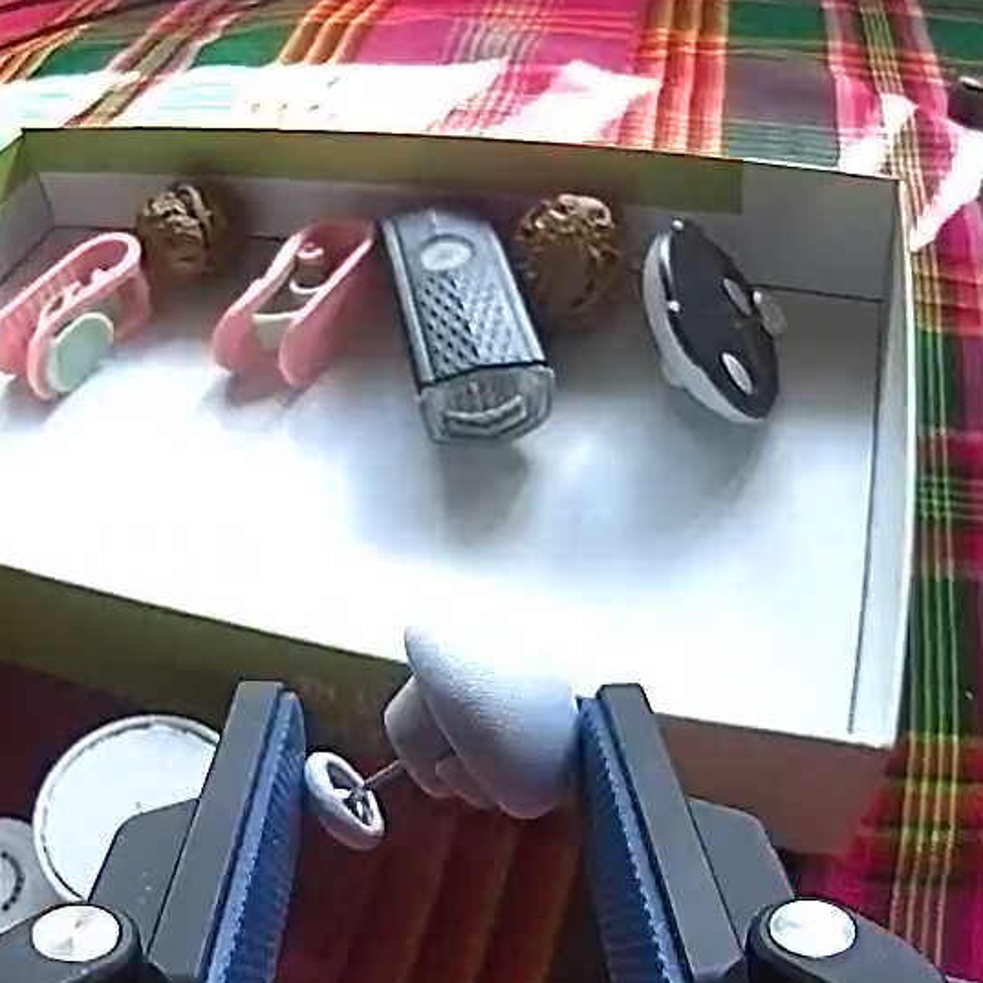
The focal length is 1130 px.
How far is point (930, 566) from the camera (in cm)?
20.1
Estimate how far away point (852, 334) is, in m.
0.246
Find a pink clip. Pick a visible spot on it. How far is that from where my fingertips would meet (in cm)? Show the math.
Where the fingertips would meet: at (436, 743), depth ≈ 12.9 cm
Pink clip: at (288, 324), depth ≈ 25.8 cm
Ahead = object depth - fingertip depth = 25.8 - 12.9 = 12.9 cm
Right of the fingertips ≈ -3.3 cm
Down from the fingertips ≈ -6.1 cm
Straight-line distance = √(ahead² + right² + down²) = √(12.9² + (-3.3)² + (-6.1)²) = 14.6 cm
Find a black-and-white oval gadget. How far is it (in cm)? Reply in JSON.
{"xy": [714, 324], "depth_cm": 22.4}
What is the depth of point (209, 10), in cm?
44.8
